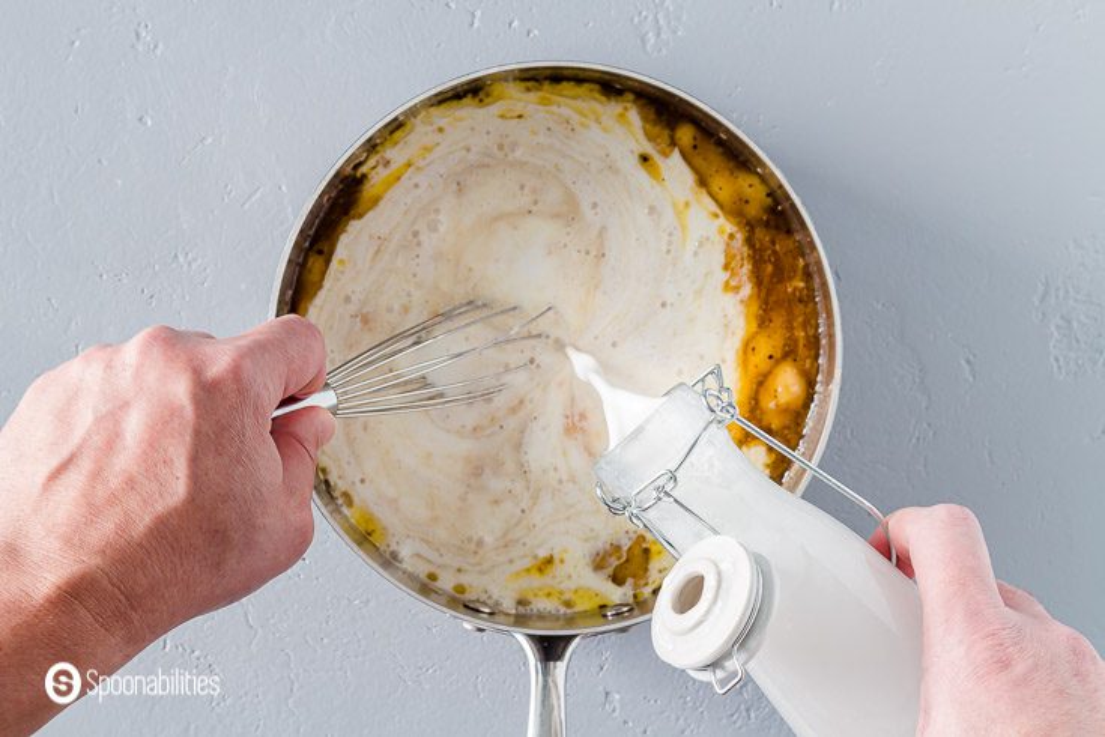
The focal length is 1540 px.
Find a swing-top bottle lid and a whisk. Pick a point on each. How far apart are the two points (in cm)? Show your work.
Swing-top bottle lid: pixel (705, 603), depth ≈ 40.9 cm
Whisk: pixel (414, 381), depth ≈ 59.3 cm
Difference across the image ≈ 11.1 cm
Depth difference = 59.3 - 40.9 = 18.4 cm
Distance = √(difference across the image² + depth difference²) = √(11.1² + 18.4²) = 21.5 cm
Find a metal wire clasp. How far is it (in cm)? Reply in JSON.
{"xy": [725, 417], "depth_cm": 48.7}
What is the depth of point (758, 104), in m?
0.587
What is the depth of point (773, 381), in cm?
58.9
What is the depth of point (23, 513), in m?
0.464
